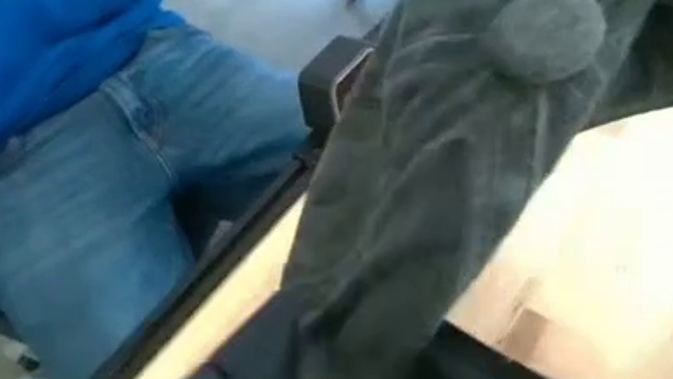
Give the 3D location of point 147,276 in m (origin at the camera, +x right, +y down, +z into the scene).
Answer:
(-0.192, 0.088, 0.550)

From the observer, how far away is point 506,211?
0.09m

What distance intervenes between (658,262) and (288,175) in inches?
8.16

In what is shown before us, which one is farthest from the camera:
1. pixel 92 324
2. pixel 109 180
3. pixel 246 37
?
pixel 246 37

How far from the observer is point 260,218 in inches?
13.26

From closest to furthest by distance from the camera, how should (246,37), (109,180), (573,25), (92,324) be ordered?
1. (573,25)
2. (92,324)
3. (109,180)
4. (246,37)

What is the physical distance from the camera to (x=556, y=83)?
0.09m

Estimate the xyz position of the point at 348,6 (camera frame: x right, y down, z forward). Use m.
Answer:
(0.033, -0.589, 1.837)

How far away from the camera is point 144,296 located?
1.762 feet

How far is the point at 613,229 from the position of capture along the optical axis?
311 millimetres

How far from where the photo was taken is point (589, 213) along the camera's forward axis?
1.044 ft

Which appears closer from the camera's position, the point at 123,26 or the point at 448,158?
the point at 448,158

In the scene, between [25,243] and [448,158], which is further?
[25,243]

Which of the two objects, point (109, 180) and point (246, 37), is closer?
point (109, 180)

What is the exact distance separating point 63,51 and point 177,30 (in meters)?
0.16

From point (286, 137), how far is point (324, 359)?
569 millimetres

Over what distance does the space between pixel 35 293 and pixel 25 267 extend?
0.03 m

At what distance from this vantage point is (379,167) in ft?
0.33

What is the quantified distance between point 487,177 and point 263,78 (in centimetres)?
63.4

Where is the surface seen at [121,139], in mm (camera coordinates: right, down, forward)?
(-243, -57, 615)

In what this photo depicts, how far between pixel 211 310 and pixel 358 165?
0.22 m

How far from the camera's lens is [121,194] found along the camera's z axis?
1.929ft

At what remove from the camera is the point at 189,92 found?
2.156ft
